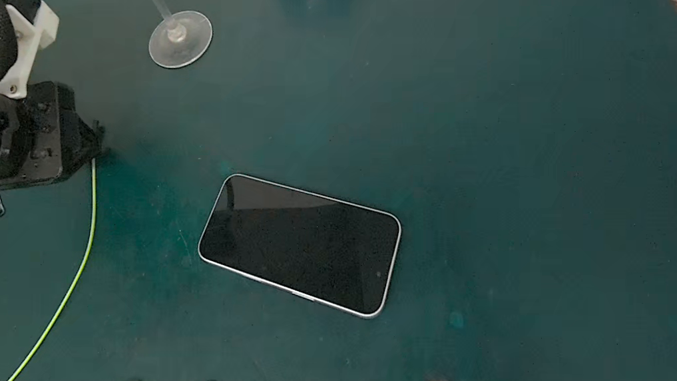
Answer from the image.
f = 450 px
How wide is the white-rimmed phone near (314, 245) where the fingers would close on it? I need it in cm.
Probably around 7.2cm.
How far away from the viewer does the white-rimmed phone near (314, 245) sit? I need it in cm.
I'd say 33.9cm.
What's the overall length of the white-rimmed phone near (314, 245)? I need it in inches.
5.8in end to end.
